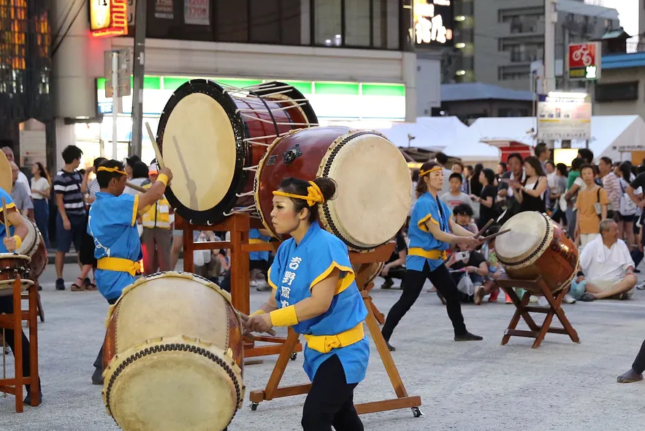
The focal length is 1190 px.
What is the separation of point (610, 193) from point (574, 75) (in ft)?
48.5

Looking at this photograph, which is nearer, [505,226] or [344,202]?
[344,202]

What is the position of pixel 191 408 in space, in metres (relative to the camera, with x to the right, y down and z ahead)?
(-0.53, 0.77, 4.77)

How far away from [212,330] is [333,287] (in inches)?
23.6

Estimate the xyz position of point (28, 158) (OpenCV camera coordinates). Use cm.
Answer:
(-593, -114, 2432)

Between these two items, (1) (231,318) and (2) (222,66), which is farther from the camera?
(2) (222,66)

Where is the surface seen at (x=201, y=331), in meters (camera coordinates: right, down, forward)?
(-0.49, 0.47, 4.87)

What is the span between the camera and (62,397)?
27.1ft

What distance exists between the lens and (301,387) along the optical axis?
7573mm

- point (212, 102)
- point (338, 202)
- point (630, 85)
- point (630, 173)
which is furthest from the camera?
point (630, 85)

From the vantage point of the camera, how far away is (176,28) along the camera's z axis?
2744 centimetres

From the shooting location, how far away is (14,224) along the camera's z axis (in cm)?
809

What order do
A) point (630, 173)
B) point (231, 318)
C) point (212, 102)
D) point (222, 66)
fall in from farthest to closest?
1. point (222, 66)
2. point (630, 173)
3. point (212, 102)
4. point (231, 318)

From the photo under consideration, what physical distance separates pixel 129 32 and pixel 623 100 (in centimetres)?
3206

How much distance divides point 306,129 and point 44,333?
4.58 metres

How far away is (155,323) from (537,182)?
32.3 feet

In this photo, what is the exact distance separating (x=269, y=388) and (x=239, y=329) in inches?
108

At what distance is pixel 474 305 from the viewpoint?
1390 centimetres

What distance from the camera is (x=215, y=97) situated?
8994mm

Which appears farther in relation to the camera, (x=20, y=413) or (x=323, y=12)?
(x=323, y=12)

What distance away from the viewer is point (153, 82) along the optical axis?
2697 centimetres

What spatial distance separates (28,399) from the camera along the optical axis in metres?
8.12

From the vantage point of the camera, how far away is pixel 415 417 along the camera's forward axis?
7407 millimetres
